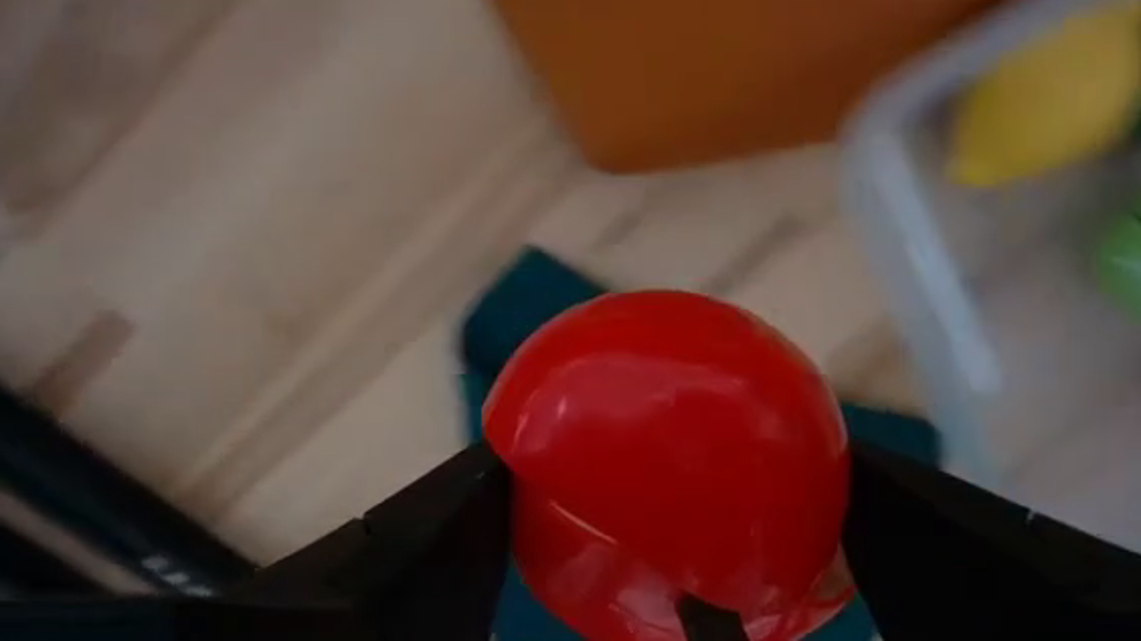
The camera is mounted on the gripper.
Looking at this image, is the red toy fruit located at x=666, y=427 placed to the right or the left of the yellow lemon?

left

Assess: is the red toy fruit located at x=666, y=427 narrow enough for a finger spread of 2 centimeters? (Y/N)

N.

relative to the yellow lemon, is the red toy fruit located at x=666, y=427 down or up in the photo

down

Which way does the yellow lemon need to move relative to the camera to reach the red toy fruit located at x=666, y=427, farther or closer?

closer

